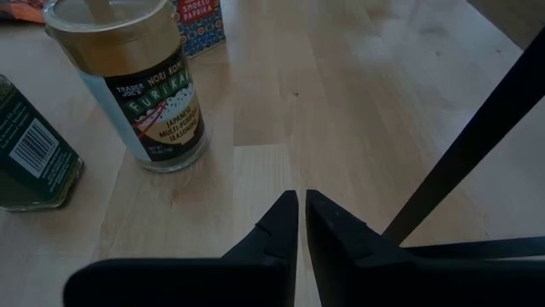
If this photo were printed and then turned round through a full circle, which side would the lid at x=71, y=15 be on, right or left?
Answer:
left
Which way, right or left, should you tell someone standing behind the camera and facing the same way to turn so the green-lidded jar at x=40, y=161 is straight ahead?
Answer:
left
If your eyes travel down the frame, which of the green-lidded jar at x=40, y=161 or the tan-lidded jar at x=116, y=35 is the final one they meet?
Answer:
the green-lidded jar
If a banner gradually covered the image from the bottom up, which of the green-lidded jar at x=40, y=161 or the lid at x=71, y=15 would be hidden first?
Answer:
the green-lidded jar
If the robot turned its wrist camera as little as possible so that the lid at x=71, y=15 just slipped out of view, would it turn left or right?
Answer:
right
